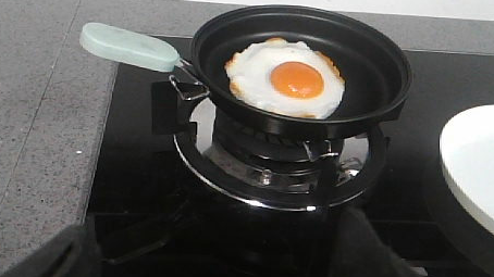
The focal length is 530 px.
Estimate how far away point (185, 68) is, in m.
0.374
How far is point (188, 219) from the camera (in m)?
0.380
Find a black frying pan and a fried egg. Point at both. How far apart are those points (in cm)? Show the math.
Black frying pan: at (375, 71), depth: about 42.5 cm
Fried egg: at (279, 76), depth: about 39.5 cm
Difference across the image: about 8.0 cm
Depth difference = 42.5 - 39.5 = 3.0 cm
Straight-line distance = sqrt(difference across the image^2 + depth difference^2) = sqrt(8.0^2 + 3.0^2) = 8.5 cm
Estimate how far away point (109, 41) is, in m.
0.338
